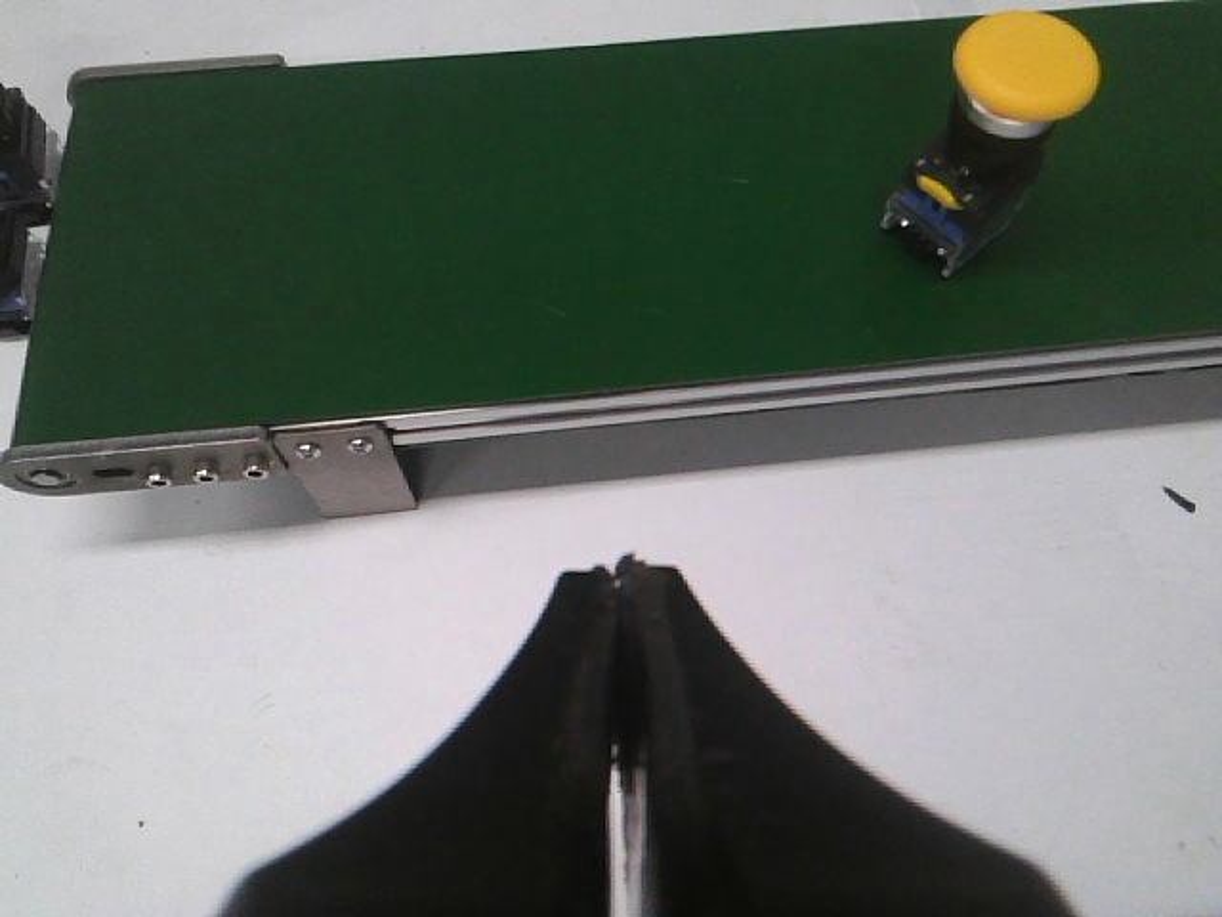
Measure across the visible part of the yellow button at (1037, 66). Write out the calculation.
Real size ~ 3.8 cm
Edge pixels: (955, 66), (1098, 66)
Size in pixels = 1098 - 955 = 143 px
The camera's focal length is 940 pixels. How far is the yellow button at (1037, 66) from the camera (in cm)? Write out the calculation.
Distance from the camera = focal length * real size / size in pixels = 940 * 3.8 / 143 = 25.0 cm
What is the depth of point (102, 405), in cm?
28.9
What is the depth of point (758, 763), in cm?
6.9
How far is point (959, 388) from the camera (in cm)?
31.7
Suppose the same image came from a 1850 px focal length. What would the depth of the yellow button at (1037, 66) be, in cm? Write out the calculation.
Distance from the camera = focal length * real size / size in pixels = 1850 * 3.8 / 143 = 49.2 cm
